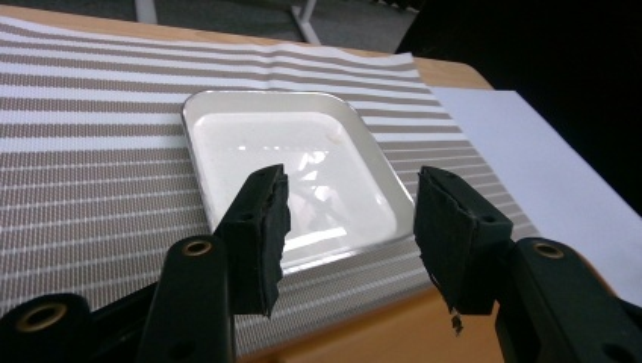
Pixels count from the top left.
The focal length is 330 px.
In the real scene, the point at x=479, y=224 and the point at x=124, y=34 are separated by 34.6 cm, point to point.
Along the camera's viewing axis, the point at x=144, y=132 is 22.5 cm out.
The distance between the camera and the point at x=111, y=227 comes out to 17.9 cm.
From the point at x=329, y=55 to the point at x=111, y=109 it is 24.3 cm.
